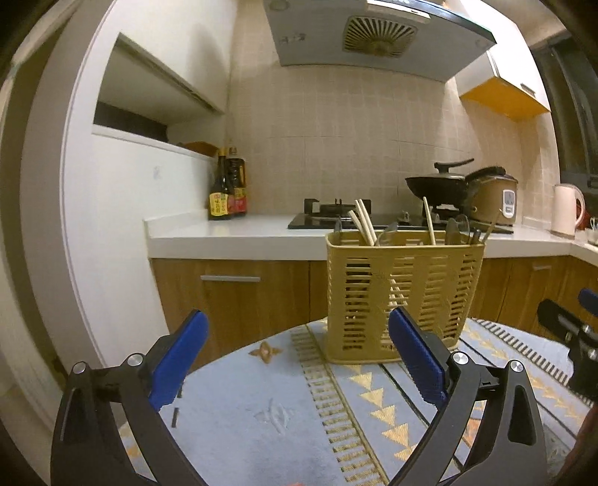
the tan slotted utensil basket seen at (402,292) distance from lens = 8.6 inches
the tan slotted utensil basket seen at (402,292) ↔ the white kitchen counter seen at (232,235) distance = 14.7 inches
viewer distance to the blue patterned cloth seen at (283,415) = 7.1 inches
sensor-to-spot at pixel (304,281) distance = 19.4 inches
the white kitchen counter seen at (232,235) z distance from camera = 19.1 inches
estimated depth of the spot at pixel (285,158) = 39.3 inches
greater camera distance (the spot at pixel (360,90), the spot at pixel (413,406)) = the spot at pixel (360,90)
